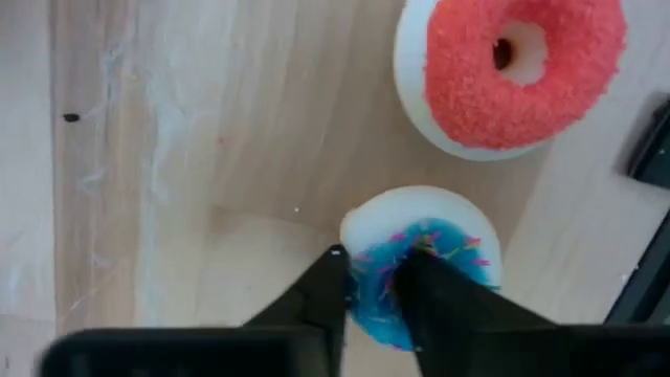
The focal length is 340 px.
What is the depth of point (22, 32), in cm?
8.0
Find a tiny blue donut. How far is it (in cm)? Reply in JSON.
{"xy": [433, 234], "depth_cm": 8.4}
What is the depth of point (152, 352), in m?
0.036
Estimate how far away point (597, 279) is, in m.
0.110
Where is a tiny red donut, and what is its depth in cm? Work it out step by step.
Location: (494, 114)
Edge pixels: (425, 74), (613, 74)
Size in pixels = 613 - 425 = 188 px
Physical size ≈ 3.9 cm
Distance = focal length · physical size / size in pixels = 340 · 3.9 / 188 = 7.1 cm
